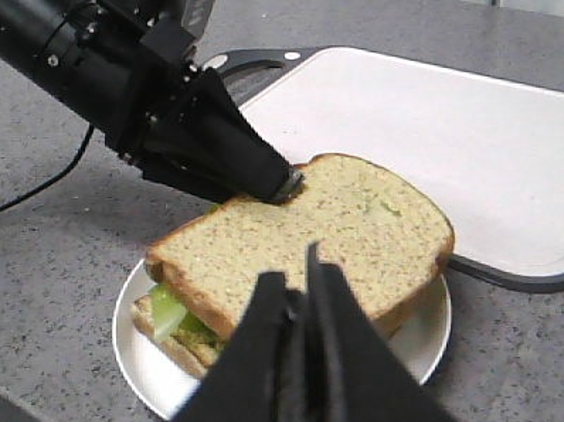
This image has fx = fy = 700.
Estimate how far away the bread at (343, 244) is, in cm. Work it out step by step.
Physical span ≈ 15.7 cm
Endpoints: (147, 250), (452, 242)
Span in the image = √((452 − 147)² + (250 − 242)²) = 305 px
Depth = focal length × physical span / span in the image = 700 × 15.7 / 305 = 36.0 cm
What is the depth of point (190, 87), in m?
0.369
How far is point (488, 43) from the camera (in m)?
0.707
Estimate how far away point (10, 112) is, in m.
0.634
